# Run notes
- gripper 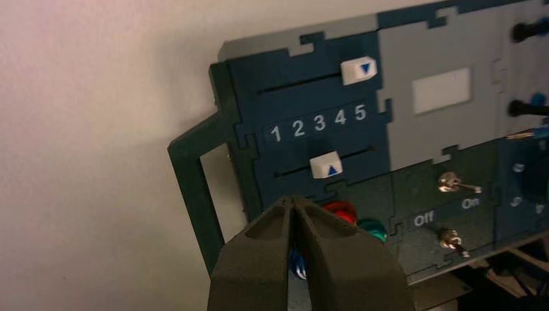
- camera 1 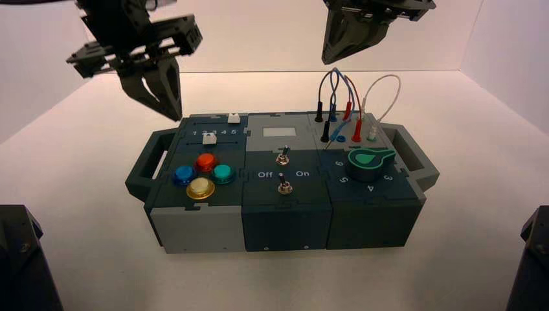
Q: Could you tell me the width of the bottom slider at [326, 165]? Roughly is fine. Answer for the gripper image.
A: 0.02 meters
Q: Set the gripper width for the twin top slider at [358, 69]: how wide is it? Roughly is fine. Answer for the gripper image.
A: 0.02 meters
